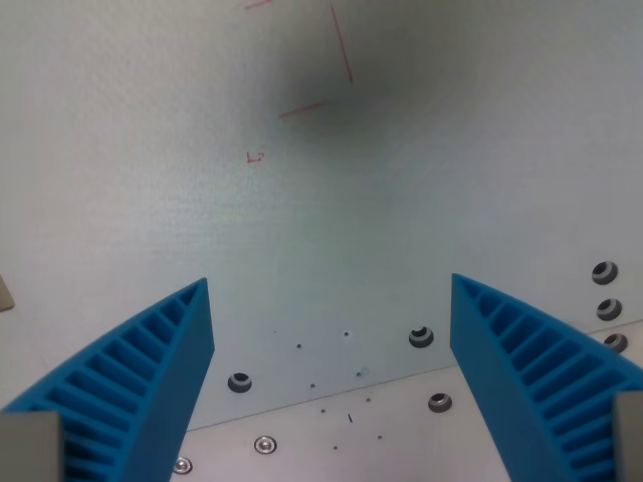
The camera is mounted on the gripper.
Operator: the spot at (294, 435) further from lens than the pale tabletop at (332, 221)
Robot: Yes.
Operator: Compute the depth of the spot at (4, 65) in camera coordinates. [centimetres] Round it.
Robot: The camera is 37 cm from the spot at (4, 65).
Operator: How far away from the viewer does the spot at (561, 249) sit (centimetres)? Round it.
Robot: 43 cm.
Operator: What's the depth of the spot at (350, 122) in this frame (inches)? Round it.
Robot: About 15 in from the camera.
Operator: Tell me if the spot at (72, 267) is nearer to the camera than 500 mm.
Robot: Yes.
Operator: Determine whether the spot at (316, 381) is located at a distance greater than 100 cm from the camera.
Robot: No.
